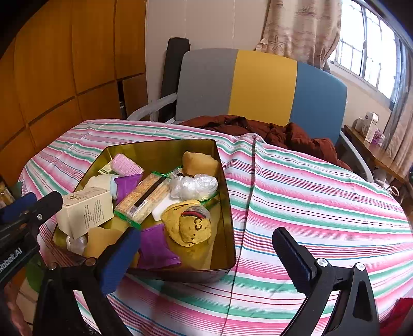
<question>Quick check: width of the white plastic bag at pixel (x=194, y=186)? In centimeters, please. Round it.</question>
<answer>3</answer>
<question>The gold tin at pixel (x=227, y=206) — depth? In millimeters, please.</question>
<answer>220</answer>
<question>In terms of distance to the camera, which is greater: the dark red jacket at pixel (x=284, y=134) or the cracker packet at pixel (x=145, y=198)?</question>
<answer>dark red jacket</answer>
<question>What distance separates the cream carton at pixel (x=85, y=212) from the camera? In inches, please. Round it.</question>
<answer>7</answer>
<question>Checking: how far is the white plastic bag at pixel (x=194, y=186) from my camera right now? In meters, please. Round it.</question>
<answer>0.24</answer>
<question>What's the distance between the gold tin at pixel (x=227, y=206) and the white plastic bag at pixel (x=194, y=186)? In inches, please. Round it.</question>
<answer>2</answer>
